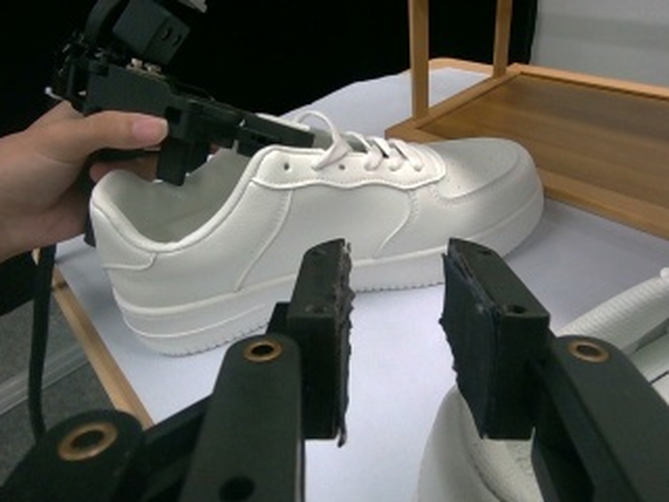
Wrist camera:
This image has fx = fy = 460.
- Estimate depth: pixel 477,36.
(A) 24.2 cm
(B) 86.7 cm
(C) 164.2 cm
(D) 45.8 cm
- (C)
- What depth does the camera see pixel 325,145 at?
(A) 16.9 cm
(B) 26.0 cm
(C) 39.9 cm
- (B)
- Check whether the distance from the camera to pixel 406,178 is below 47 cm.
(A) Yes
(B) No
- (A)
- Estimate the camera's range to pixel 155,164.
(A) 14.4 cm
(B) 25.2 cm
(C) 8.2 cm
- (B)
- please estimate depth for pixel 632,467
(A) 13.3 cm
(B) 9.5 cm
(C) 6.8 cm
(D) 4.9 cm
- (D)
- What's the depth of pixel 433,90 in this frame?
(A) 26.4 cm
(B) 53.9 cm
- (B)
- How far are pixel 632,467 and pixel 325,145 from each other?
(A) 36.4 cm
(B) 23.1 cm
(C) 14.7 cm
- (B)
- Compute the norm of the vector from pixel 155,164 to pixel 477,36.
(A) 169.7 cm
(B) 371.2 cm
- (A)
